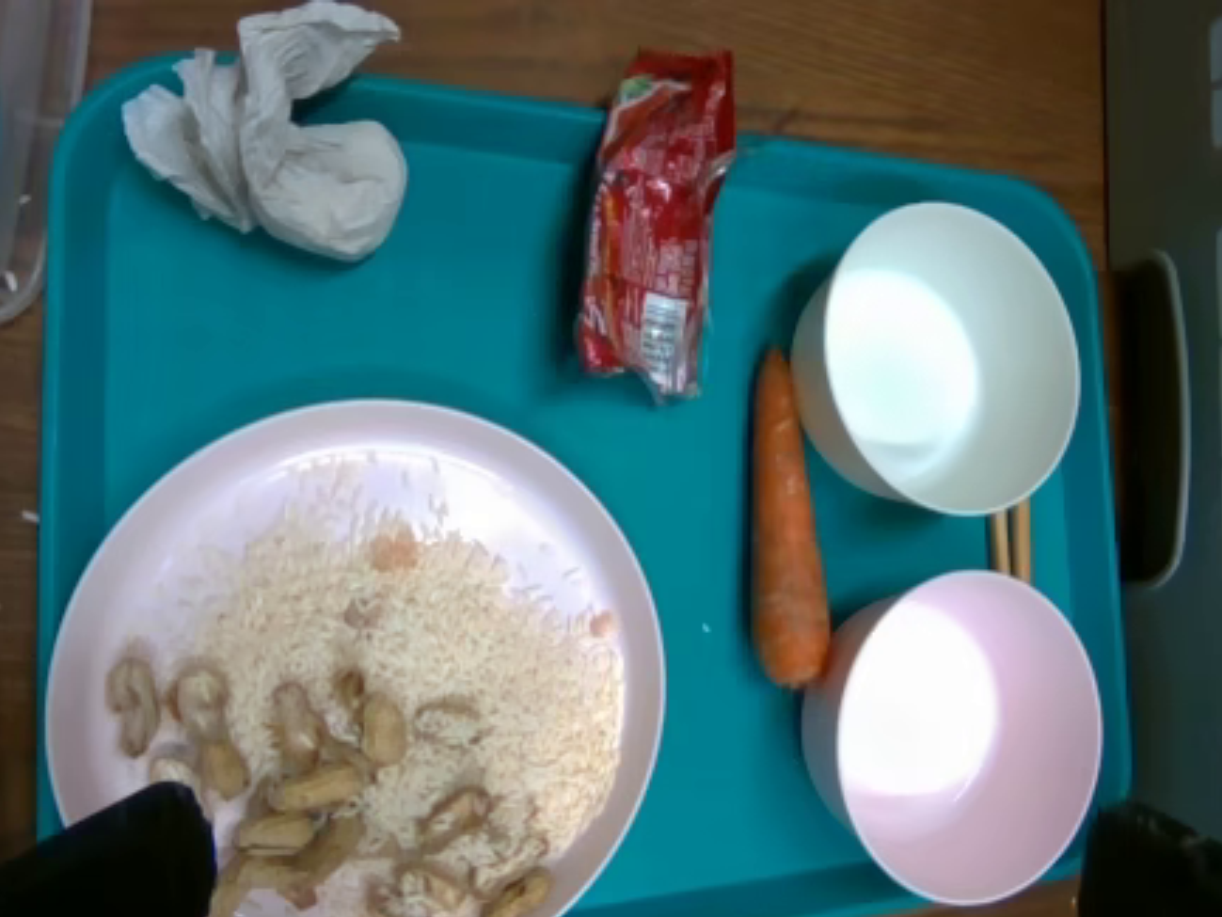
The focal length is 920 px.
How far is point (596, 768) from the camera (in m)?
0.32
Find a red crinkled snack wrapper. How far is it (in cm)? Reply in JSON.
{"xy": [667, 136], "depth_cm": 33.7}
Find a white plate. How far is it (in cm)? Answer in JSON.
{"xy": [430, 461], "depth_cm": 30.5}
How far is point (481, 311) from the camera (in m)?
0.33
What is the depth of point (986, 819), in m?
0.36
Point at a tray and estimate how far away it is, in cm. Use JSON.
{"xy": [215, 328], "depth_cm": 29.7}
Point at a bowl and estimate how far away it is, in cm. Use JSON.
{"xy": [949, 706], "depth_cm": 37.1}
